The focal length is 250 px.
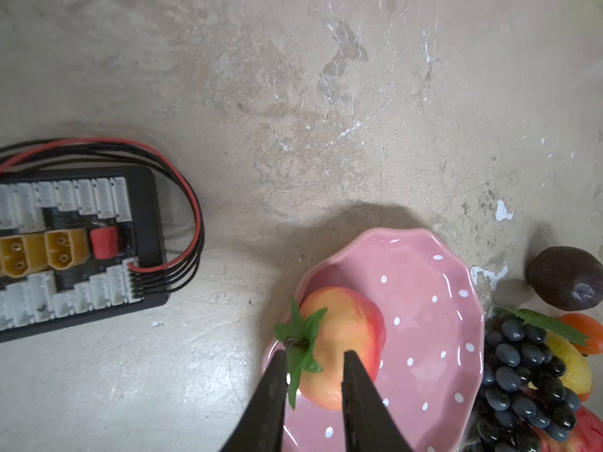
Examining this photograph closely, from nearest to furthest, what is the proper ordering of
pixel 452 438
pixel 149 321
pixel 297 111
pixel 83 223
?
pixel 83 223
pixel 149 321
pixel 297 111
pixel 452 438

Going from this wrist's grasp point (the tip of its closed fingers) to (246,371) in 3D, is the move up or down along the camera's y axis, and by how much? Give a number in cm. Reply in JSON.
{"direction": "down", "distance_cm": 3.8}

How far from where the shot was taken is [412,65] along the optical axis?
0.211 m

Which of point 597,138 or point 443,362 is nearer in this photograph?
point 443,362

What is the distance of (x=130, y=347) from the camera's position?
0.144 meters

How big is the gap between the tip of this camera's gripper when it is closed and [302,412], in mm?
99

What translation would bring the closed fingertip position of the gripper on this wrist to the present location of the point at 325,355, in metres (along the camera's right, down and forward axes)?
(0.006, 0.009, 0.027)

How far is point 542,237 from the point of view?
28.9cm

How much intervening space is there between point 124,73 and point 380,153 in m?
0.171

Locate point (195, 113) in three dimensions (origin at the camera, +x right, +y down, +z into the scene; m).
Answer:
(-0.062, -0.062, 0.153)

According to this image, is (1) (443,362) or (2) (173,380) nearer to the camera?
(2) (173,380)

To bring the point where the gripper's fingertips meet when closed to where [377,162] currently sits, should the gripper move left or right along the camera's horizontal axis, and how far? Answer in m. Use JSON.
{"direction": "right", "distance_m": 0.056}

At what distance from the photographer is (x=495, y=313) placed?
25.3cm

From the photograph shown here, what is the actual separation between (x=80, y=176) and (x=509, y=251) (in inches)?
14.23

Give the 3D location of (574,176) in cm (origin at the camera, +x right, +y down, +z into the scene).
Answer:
(36.0, -6.1, 31.3)

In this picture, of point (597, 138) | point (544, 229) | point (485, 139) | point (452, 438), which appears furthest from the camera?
point (597, 138)

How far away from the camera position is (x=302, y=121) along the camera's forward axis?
0.176 meters

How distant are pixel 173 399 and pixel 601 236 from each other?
0.548m

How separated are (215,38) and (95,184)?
4.08 inches

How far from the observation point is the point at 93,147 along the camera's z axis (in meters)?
0.124

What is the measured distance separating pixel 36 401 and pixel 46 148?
0.114m

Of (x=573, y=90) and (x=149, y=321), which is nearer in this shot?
(x=149, y=321)

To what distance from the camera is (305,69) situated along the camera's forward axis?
0.176m

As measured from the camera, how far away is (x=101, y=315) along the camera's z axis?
12.6 cm

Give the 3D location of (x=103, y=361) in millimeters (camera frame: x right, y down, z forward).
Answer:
(-104, 67, 140)

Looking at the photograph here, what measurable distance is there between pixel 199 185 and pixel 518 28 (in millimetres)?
365

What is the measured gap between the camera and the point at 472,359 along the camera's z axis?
217 millimetres
